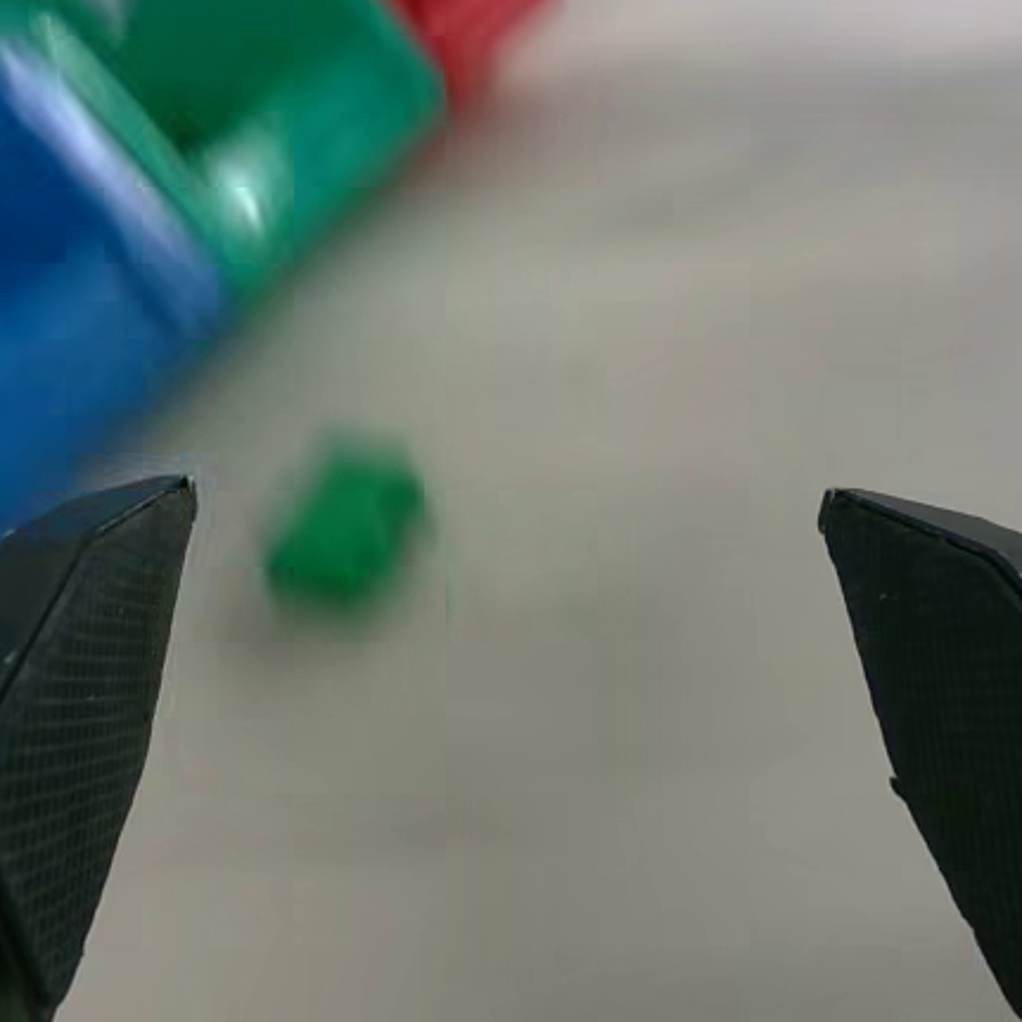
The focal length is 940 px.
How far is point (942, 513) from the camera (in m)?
0.085
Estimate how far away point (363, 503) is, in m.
0.173
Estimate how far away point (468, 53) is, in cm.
29.3
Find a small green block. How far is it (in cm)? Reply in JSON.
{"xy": [337, 548], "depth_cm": 16.6}
